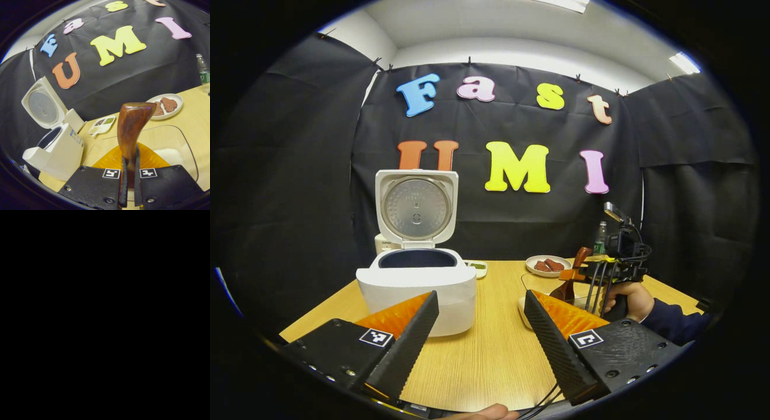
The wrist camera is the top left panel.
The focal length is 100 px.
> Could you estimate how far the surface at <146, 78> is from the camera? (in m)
0.540m.
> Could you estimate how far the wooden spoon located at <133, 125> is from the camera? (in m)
0.076m.
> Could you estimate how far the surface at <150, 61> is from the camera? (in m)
0.488m.
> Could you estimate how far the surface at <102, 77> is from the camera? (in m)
0.650m.
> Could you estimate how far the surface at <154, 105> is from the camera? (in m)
0.074m.
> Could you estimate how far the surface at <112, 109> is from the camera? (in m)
0.714m.
